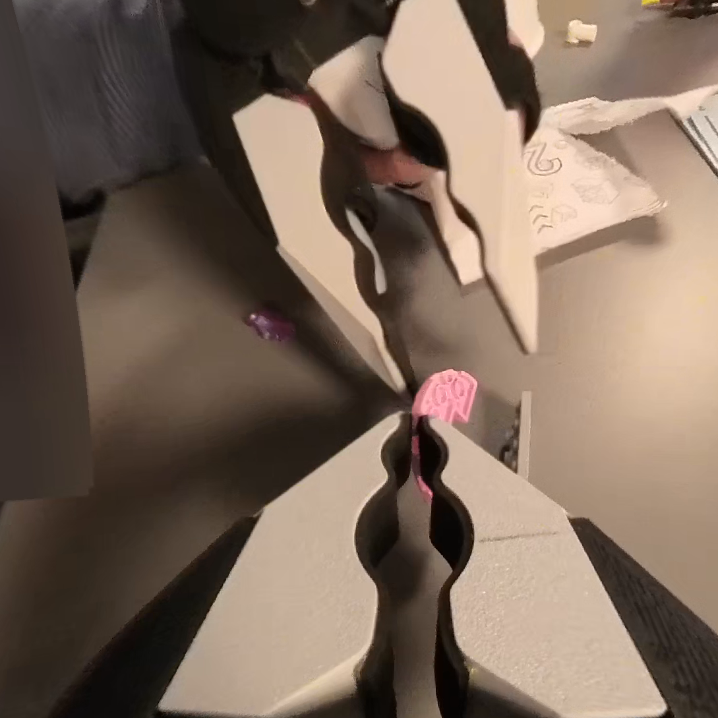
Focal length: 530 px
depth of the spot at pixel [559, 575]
~7.5 cm
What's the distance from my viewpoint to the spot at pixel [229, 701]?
~6.1 cm
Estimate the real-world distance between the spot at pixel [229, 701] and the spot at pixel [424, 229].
~23.9 cm
